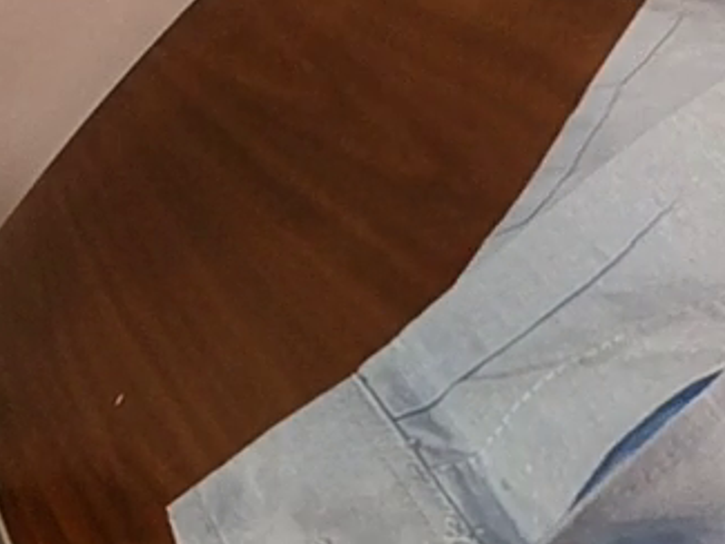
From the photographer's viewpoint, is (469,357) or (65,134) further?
(65,134)

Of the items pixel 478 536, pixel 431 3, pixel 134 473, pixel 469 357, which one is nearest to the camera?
pixel 478 536

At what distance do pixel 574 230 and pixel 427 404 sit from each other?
79mm

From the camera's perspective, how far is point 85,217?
41.9cm

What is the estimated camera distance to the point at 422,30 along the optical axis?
0.347 metres

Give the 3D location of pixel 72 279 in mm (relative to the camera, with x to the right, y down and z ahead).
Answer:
(-161, 2, 401)

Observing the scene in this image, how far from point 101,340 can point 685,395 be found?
0.917 ft

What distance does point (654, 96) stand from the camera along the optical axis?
0.855ft

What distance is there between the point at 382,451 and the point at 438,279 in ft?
0.226

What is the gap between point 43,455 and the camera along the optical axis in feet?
1.165

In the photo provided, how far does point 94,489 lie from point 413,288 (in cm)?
17.7

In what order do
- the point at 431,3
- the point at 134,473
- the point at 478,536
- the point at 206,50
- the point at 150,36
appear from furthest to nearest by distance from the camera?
the point at 150,36 > the point at 206,50 > the point at 431,3 > the point at 134,473 > the point at 478,536

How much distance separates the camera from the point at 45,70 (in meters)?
0.469

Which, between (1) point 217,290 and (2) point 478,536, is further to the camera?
(1) point 217,290

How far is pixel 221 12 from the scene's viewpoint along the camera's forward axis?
44.1 cm

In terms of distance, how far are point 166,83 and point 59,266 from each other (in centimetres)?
12.5

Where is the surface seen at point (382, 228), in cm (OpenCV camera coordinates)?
(0.8, -1.8, 30.7)

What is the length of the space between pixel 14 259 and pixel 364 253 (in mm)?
260

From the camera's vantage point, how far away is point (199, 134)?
0.396 meters

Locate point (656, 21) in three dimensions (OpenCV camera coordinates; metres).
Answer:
(0.117, -0.104, 0.280)

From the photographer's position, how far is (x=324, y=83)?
1.194ft

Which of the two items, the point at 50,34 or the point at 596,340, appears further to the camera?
the point at 50,34

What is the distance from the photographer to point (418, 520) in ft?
0.765
